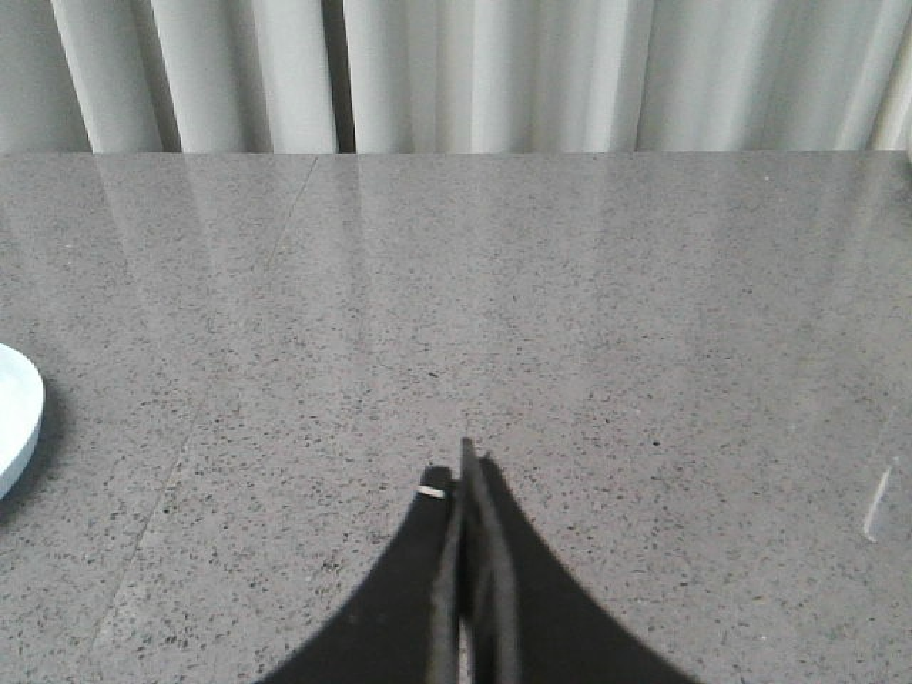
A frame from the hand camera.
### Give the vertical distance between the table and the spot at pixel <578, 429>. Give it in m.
0.000

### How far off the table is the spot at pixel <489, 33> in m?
0.109

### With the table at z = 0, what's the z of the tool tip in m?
0.153

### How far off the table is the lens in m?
0.244

